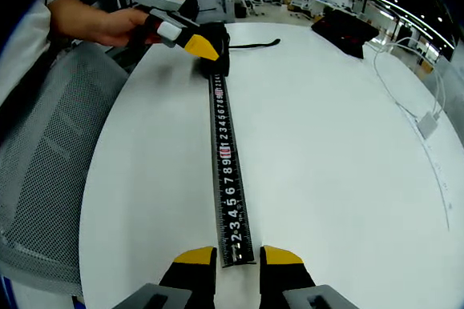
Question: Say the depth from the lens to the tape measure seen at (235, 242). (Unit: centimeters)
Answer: 12.1 centimeters

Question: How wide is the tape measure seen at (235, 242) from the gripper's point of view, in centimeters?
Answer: 2.5 centimeters

